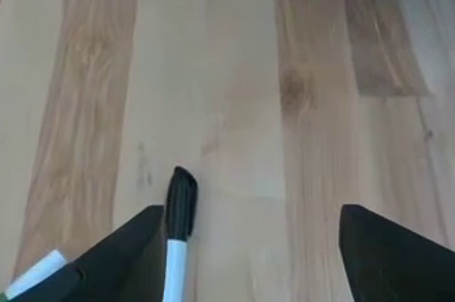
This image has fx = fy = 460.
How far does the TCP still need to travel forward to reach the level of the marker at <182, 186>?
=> 10.6 cm
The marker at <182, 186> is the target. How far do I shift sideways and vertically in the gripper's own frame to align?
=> left by 2.4 cm, down by 4.4 cm
